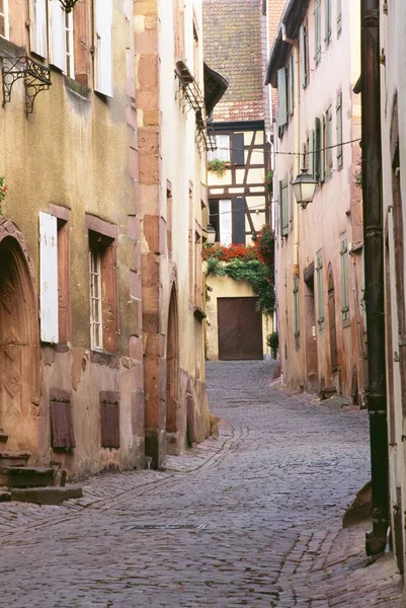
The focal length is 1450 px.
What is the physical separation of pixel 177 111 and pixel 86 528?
11811mm

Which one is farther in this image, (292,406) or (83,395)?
(292,406)

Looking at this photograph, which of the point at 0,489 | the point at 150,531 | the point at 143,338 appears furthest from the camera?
the point at 143,338

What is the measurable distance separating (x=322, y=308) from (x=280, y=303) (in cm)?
1038

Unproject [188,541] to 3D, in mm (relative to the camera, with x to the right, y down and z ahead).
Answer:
(-98, 1648, 10086)

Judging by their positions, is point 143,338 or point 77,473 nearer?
point 77,473

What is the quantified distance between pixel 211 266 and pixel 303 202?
25.2 meters

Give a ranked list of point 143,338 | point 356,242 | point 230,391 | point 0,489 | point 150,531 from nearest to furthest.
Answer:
point 150,531, point 0,489, point 143,338, point 356,242, point 230,391

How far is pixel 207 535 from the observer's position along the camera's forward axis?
10.5 metres

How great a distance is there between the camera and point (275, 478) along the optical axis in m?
15.6

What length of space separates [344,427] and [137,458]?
694 cm

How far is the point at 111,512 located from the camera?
1267cm

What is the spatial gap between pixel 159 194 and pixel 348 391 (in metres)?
11.6

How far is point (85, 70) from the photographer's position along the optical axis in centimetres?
1634

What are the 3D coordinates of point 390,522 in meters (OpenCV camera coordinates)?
(1.17, 1.36, 9.04)

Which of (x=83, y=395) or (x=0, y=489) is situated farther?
(x=83, y=395)

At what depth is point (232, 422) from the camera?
89.1 feet

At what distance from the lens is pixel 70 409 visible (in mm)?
15117

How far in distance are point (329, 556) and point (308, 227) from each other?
26.0 meters

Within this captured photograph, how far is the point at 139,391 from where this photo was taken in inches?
708

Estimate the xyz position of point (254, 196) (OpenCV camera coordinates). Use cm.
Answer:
(187, -390, 5253)

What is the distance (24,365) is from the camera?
14070mm

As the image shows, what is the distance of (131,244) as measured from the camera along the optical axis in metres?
17.8
